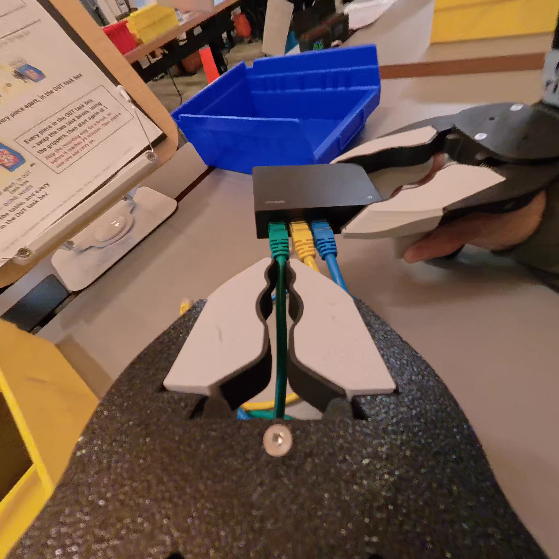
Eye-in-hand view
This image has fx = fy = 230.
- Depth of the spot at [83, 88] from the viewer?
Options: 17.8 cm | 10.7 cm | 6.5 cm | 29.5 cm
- 29.5 cm
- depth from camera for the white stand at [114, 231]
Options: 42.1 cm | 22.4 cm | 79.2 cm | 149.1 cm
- 42.1 cm
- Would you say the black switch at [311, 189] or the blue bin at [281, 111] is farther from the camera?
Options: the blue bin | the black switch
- the blue bin
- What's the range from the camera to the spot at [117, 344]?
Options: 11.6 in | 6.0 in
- 11.6 in
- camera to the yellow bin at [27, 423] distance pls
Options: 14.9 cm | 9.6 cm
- 14.9 cm
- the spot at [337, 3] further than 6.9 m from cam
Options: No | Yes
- No
